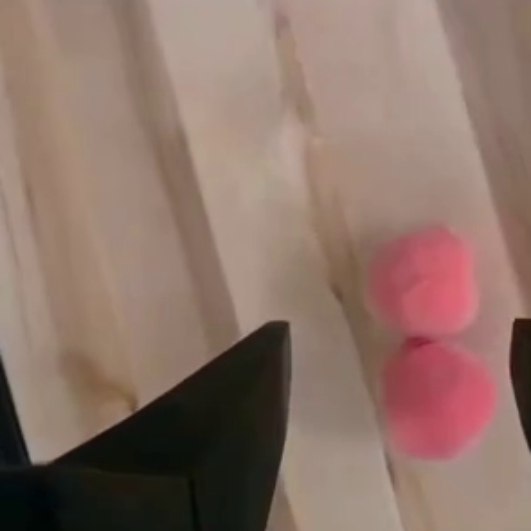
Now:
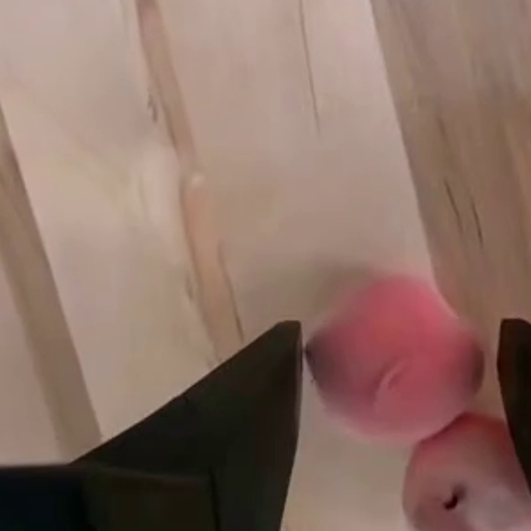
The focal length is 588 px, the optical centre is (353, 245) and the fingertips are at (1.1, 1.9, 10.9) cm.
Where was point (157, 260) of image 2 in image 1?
[288, 204]
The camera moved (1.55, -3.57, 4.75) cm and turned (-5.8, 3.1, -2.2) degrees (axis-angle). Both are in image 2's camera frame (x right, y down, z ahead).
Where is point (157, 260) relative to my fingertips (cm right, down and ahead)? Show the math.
In image 1: (288, 204)
Lens distortion: small
Without the rotation = (288, 204) rotated by (5.8, -3.1, 2.2) degrees = (257, 140)
Parallax in y = 140 - 260 = -120 px
Pixels from centre = 140 - 245 = -105 px
Depth = (focal length * move down - pixels from centre * move ahead) / parallax = (588 * (-3.57) - (-105) * 4.75) / (-120) = (-2099.16 - (-498.75)) / (-120) = -1600.41 / (-120) = 13.3 cm
Right of the camera = (x - centre x) * depth / focal length = (157 - 353) * 13.3 / 588 = -4.4 cm
Down from the camera = (y - centre y) * depth / focal length = (260 - 245) * 13.3 / 588 = 0.3 cm
Offset = (right, down, depth) - fingertips = (-4.4, 0.3, 13.3) - (1.1, 1.9, 10.9) = (-5.5, -1.6, 2.4) cm
Between the fingers? no
